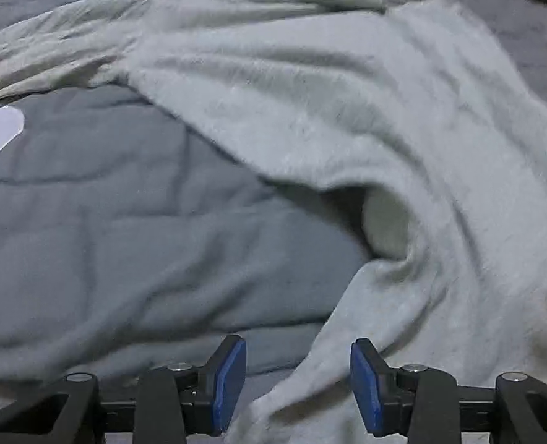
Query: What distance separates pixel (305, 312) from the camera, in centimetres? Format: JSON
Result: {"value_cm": 21.7}
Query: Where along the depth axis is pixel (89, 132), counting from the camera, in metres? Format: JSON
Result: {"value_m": 0.278}
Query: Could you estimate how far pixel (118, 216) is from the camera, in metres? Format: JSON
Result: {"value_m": 0.237}
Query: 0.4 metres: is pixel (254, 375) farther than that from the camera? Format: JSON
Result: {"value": false}
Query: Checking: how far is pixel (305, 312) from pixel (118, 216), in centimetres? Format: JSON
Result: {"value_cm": 11.0}
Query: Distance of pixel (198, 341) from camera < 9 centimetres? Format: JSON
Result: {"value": false}
